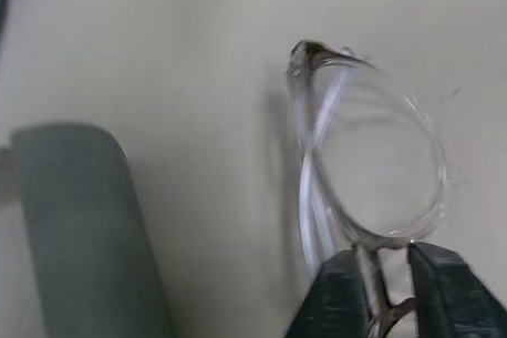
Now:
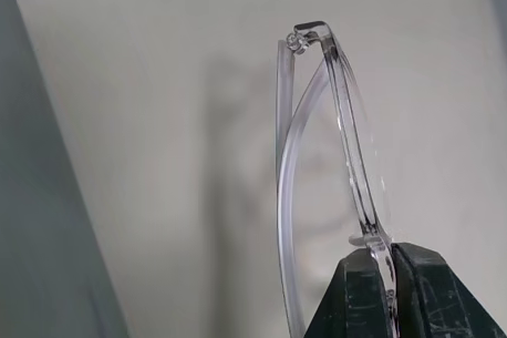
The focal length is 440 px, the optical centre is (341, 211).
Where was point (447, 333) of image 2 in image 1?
on the gripper
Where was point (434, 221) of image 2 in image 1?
out of view
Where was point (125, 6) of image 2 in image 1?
[238, 101]
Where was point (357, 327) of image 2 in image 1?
on the gripper
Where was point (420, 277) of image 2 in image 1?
on the gripper
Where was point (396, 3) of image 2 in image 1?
out of view
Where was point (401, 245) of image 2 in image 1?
on the gripper
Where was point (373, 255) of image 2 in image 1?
on the gripper
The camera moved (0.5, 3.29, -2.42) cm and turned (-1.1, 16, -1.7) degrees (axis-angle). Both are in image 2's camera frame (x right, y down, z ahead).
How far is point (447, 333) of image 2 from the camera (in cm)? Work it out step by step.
Match in image 1: it moves with the camera, so can't triangulate
Depth by eye ≈ 6.9 cm
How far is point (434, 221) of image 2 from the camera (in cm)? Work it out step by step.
Match in image 1: out of view, so can't triangulate
Depth by eye ≈ 16.6 cm
